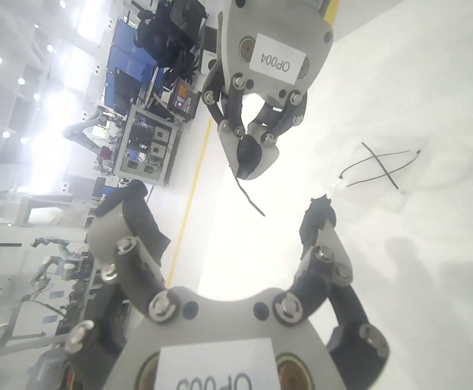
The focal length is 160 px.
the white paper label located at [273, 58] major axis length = 3.5 cm
